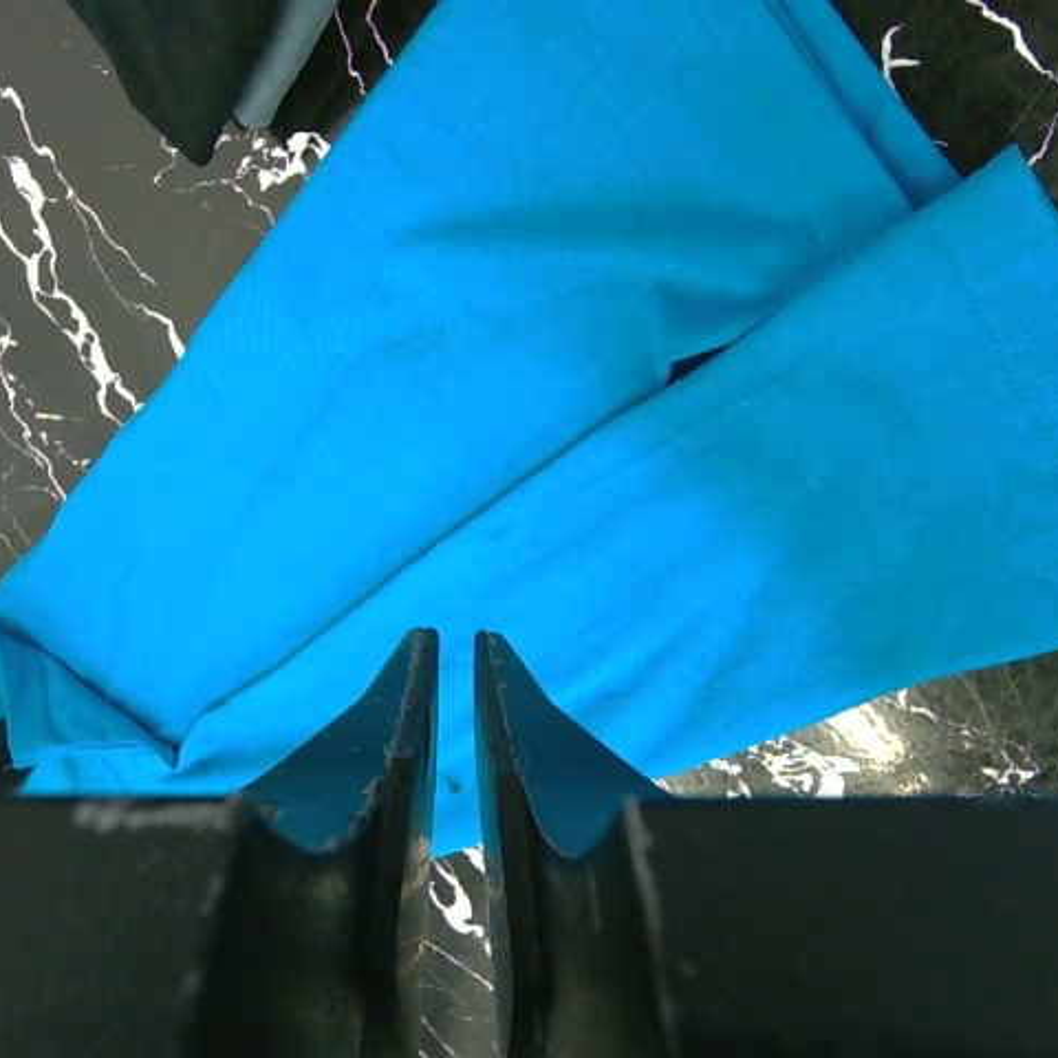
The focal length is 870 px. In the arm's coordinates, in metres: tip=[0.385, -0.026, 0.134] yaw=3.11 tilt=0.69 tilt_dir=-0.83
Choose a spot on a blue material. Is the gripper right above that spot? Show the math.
Blue material: at (417, 424)
Spot straight below the gripper: (664, 465)
Error right in the image ~ -0.081 m
Error up in the image ~ 0.001 m
Image right, in the arm's axes = (cos(yaw), sin(yaw)) = (cos(3.11), sin(3.11)) = (-1.000, 0.032)
Image up, in the arm's axes = (-sin(yaw), cos(yaw)) = (-0.032, -1.000)
Move = error right * image right + error up * image up = -0.081 * (-1.000, 0.032) + 0.001 * (-0.032, -1.000) = (0.081, -0.004) m
New position = tip + move = (0.385, -0.026) + (0.081, -0.004) = (0.466, -0.030) m
Distance to move = sqrt(0.081**2 + (-0.004)**2) = 0.081 m
Lined up (within 0.02 m)? 0.081 >= 0.02, so no
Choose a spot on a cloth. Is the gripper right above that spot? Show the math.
Cloth: at (270, 67)
Spot straight below the gripper: (664, 465)
Error right in the image ~ -0.114 m
Error up in the image ~ 0.104 m
Image right, in the arm's axes = (cos(yaw), sin(yaw)) = (cos(3.11), sin(3.11)) = (-1.000, 0.032)
Image up, in the arm's axes = (-sin(yaw), cos(yaw)) = (-0.032, -1.000)
Move = error right * image right + error up * image up = -0.114 * (-1.000, 0.032) + 0.104 * (-0.032, -1.000) = (0.111, -0.108) m
New position = tip + move = (0.385, -0.026) + (0.111, -0.108) = (0.496, -0.134) m
Distance to move = sqrt(0.111**2 + (-0.108)**2) = 0.155 m
Lined up (within 0.02 m)? 0.155 >= 0.02, so no
